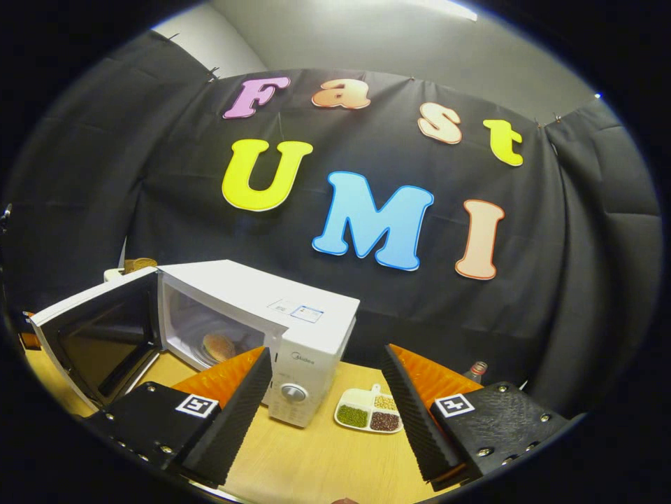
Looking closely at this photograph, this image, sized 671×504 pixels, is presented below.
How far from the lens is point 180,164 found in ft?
2.450

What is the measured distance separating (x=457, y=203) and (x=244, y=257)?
2.558 ft

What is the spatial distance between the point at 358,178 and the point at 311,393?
2.260ft

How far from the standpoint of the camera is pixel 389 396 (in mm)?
442

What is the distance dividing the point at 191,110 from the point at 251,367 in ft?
4.388

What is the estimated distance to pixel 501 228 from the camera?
2.021ft

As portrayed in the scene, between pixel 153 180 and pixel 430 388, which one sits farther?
pixel 153 180

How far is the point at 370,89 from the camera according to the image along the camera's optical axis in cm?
71.2

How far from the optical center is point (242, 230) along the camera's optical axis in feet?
2.509

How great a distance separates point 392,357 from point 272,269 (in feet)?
2.223

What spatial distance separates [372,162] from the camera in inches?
27.78

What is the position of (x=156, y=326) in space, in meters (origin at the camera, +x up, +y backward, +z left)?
(-0.195, -0.370, 0.416)

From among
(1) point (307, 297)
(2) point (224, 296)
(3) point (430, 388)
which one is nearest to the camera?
(3) point (430, 388)

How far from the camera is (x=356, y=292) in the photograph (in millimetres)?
714

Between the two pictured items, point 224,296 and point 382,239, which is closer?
point 224,296

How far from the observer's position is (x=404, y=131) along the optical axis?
0.688 metres

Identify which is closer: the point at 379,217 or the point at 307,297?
the point at 307,297

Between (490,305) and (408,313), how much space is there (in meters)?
0.298

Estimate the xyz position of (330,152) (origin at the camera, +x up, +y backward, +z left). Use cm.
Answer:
(40.4, -72.6, 1.5)

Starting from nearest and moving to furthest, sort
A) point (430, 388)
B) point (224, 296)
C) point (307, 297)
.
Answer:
point (430, 388) → point (224, 296) → point (307, 297)

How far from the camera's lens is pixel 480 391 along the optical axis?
6.4cm

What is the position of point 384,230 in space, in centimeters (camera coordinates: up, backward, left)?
(7.8, -70.1, -15.8)

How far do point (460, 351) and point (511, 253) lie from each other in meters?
0.426
